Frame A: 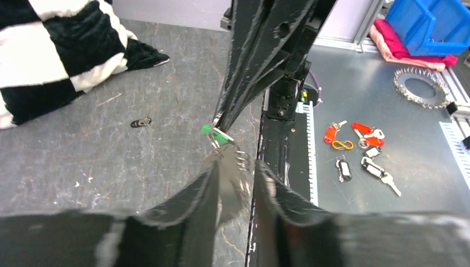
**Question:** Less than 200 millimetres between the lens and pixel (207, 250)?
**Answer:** yes

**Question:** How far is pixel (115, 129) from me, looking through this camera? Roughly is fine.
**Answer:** around 555 millimetres

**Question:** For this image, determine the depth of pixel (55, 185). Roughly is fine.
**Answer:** around 470 millimetres

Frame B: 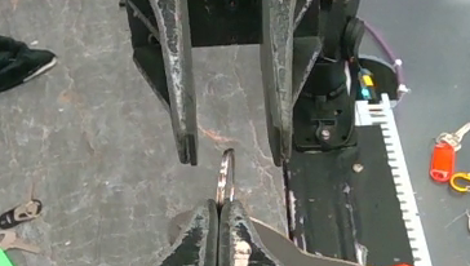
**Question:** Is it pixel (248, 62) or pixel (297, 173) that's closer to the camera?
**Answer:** pixel (297, 173)

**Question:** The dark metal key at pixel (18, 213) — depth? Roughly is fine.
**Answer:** around 588 millimetres

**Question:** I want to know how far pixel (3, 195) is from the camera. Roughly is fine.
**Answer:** around 606 millimetres

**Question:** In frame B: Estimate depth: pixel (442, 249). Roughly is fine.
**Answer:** around 540 millimetres

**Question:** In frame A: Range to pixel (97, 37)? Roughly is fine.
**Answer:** around 556 millimetres

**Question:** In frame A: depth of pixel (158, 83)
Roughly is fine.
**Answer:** around 653 millimetres

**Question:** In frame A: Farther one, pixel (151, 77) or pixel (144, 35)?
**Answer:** pixel (144, 35)

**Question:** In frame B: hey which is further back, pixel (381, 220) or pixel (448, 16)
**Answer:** pixel (448, 16)

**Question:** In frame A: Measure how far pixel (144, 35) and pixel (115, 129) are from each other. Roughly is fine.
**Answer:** around 379 millimetres

